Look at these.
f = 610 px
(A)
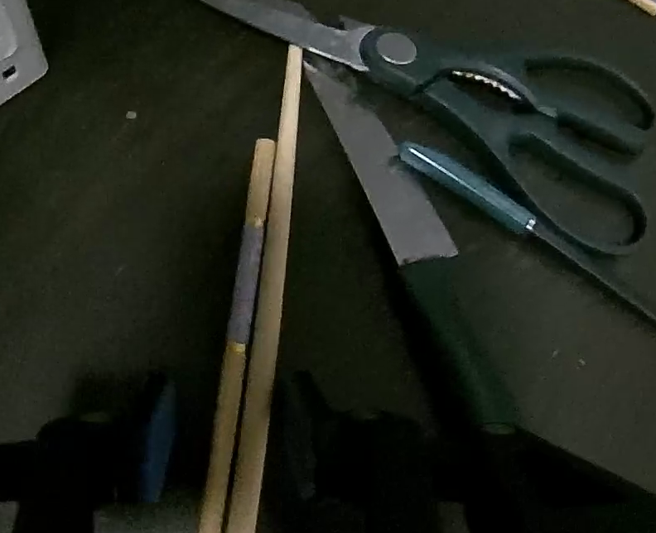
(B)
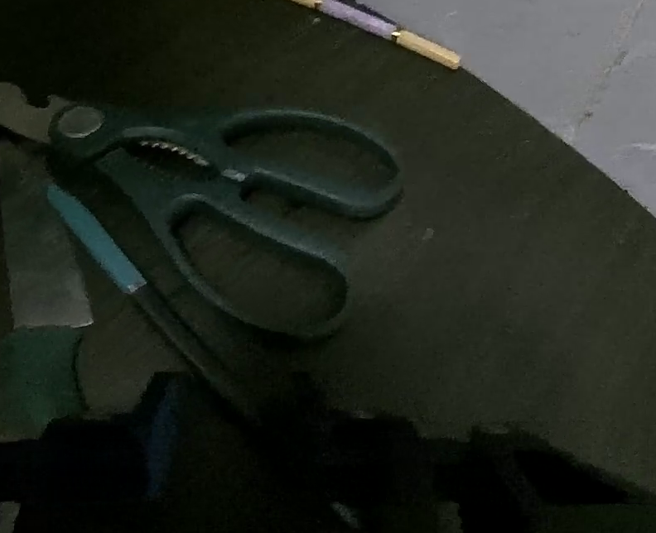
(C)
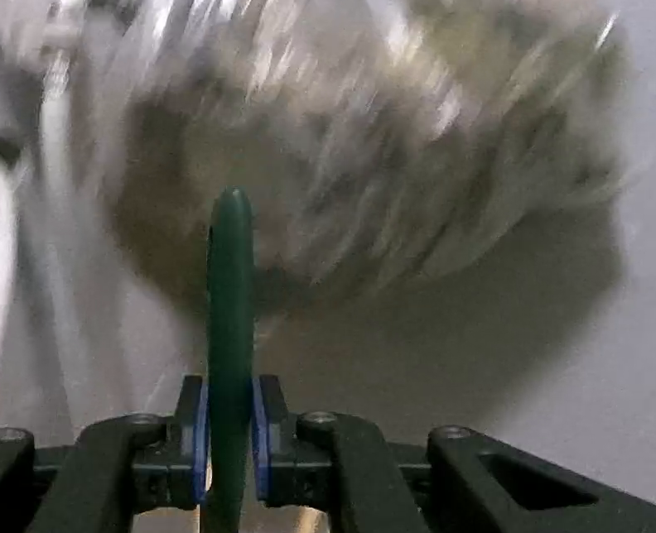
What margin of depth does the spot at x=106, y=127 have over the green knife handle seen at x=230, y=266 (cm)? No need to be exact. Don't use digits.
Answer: thirteen centimetres
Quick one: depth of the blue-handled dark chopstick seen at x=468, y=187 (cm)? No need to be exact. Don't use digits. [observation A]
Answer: twenty-two centimetres
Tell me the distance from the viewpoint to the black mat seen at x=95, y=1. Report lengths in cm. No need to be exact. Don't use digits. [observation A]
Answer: twenty-two centimetres
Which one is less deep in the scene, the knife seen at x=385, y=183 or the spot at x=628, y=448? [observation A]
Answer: the spot at x=628, y=448
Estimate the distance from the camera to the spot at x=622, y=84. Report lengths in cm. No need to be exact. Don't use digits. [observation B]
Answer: twenty-two centimetres
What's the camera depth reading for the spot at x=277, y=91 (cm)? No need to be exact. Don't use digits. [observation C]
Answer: twenty-four centimetres
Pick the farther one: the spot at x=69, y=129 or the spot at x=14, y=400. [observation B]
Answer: the spot at x=69, y=129
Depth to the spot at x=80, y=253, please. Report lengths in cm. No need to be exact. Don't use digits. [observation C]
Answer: fifty-two centimetres
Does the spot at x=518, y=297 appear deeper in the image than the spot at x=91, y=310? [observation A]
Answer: yes
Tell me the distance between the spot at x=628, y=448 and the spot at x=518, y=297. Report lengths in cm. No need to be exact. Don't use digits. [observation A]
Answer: seven centimetres
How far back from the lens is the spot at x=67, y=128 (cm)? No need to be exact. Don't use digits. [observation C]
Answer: thirty-seven centimetres
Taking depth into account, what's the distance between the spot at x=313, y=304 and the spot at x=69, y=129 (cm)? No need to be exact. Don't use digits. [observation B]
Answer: eleven centimetres
